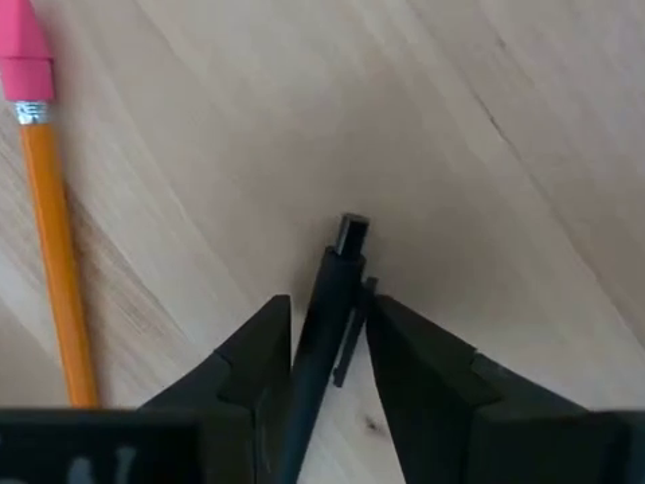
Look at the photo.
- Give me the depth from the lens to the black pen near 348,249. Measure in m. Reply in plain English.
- The depth of the black pen near 348,249 is 0.098 meters.
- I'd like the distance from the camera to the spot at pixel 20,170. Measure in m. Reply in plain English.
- The spot at pixel 20,170 sits 0.112 meters from the camera.
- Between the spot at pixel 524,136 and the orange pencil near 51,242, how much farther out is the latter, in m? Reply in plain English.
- The orange pencil near 51,242 sits deeper in the scene than the spot at pixel 524,136, by 0.021 meters.
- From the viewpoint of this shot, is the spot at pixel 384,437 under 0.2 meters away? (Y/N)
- Y
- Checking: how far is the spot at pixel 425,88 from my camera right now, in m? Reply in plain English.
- The estimated depth of the spot at pixel 425,88 from the camera is 0.091 meters.
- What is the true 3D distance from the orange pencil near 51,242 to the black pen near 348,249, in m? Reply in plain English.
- The orange pencil near 51,242 and the black pen near 348,249 are 0.080 meters apart.
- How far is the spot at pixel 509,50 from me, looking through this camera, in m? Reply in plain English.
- The spot at pixel 509,50 has a depth from the camera of 0.087 meters.
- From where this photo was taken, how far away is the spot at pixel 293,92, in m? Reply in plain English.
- Relative to the camera, the spot at pixel 293,92 sits at a depth of 0.096 meters.
